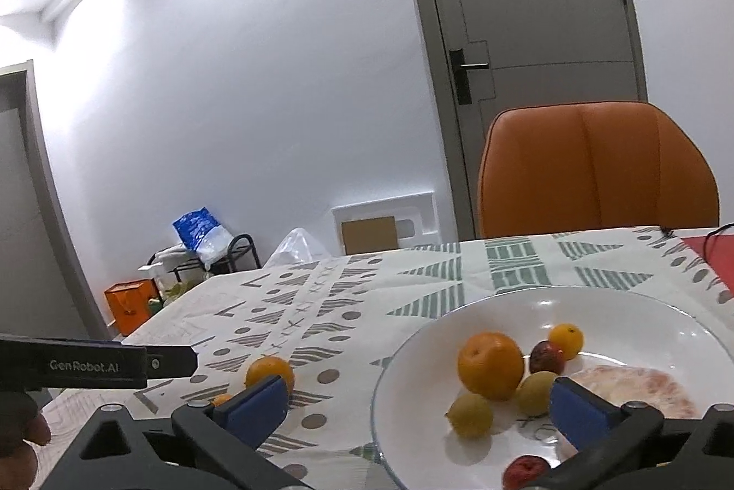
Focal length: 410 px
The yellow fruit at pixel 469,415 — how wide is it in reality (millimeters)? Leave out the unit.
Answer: 24
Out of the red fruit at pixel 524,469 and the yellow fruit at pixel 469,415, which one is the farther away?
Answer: yellow fruit
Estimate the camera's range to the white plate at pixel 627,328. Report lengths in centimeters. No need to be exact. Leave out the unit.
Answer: 25
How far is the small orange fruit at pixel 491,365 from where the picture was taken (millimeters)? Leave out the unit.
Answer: 232
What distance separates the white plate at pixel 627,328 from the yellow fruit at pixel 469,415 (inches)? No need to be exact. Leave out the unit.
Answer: 5
